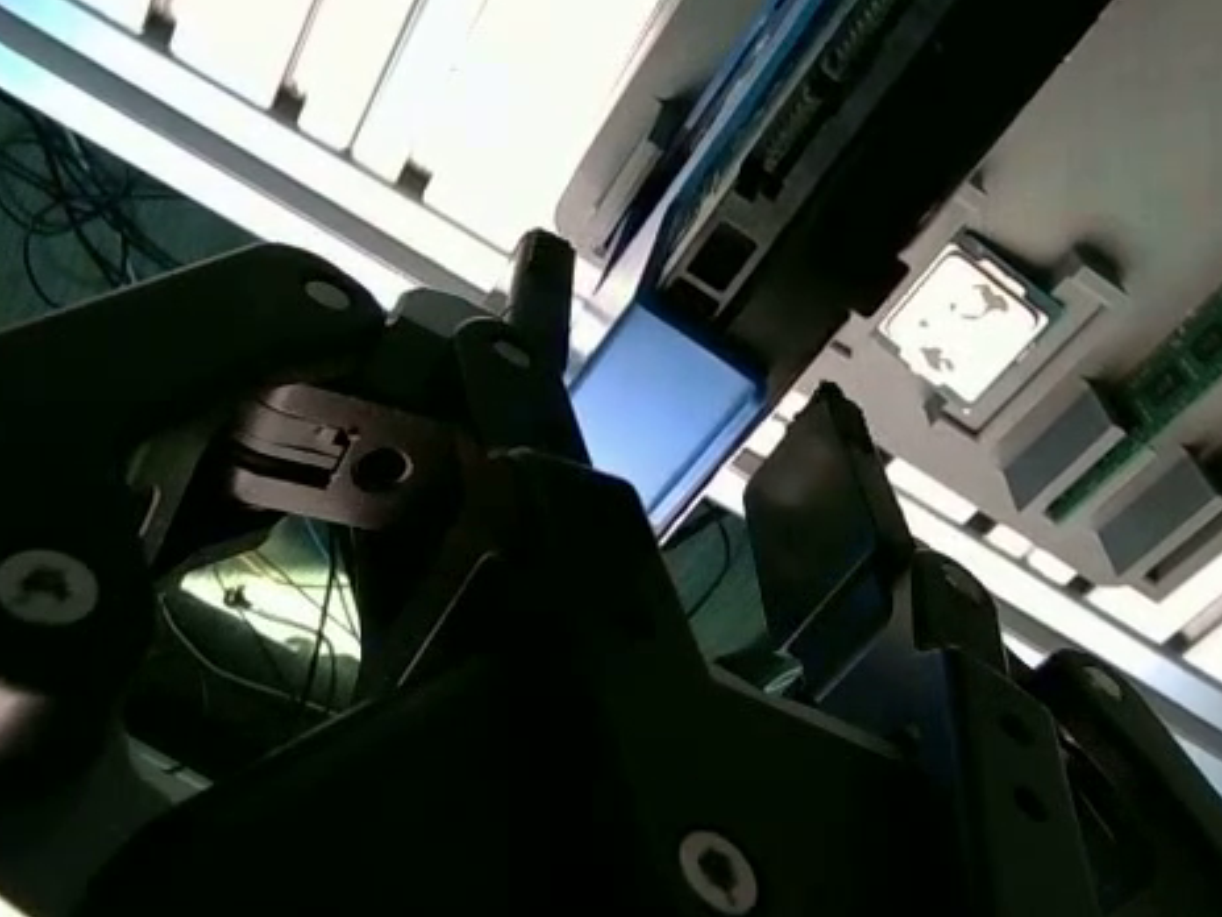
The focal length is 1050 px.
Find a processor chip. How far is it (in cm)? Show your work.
Location: (965, 325)
Edges: (914, 372), (1009, 277)
Span in the image = √((1009 - 914)² + (372 - 277)²) = 134 px
Actual span ≈ 3.4 cm
Distance from the camera = focal length · actual span / span in the image = 1050 · 3.4 / 134 = 26.6 cm
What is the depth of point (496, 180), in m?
0.291
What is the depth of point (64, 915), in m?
0.060
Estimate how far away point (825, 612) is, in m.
0.128
